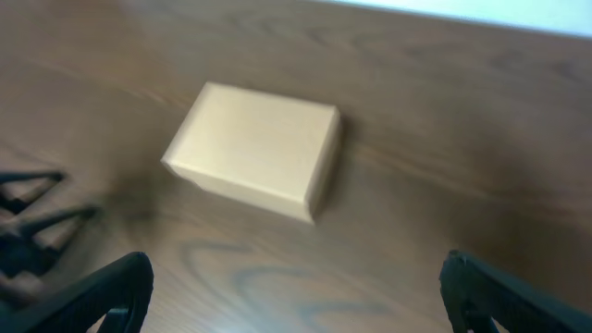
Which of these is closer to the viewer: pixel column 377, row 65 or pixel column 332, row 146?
pixel column 332, row 146

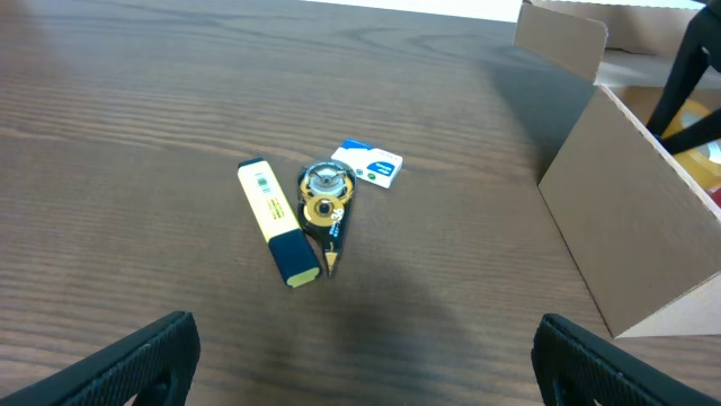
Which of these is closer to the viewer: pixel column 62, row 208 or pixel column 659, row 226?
pixel column 659, row 226

